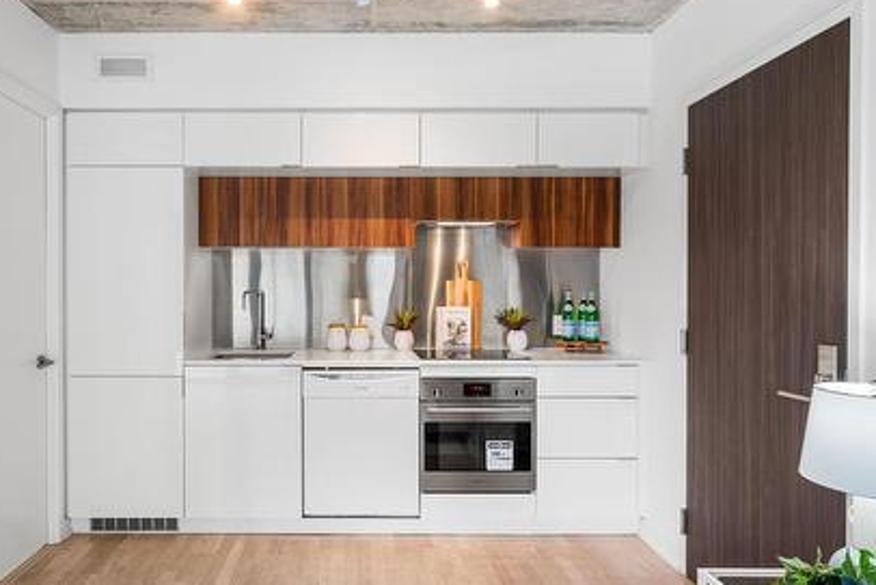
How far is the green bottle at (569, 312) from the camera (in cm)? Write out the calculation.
Endpoints: (568, 289), (569, 341)
True size ~ 31.8 cm
Apparent size = sqrt((569 - 568)**2 + (341 - 289)**2) = 52 px
Focal length ~ 750 px
Distance from the camera = focal length * true size / apparent size = 750 * 31.8 / 52 = 458.7 cm
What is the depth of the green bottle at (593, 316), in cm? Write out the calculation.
Endpoints: (592, 290), (592, 343)
True size ~ 31.1 cm
Apparent size = 343 - 290 = 53 px
Distance from the camera = focal length * true size / apparent size = 750 * 31.1 / 53 = 440.1 cm
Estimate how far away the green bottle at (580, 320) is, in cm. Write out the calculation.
Endpoints: (581, 299), (580, 341)
True size ~ 25.0 cm
Apparent size = sqrt((581 - 580)**2 + (341 - 299)**2) = 42 px
Distance from the camera = focal length * true size / apparent size = 750 * 25.0 / 42 = 446.4 cm
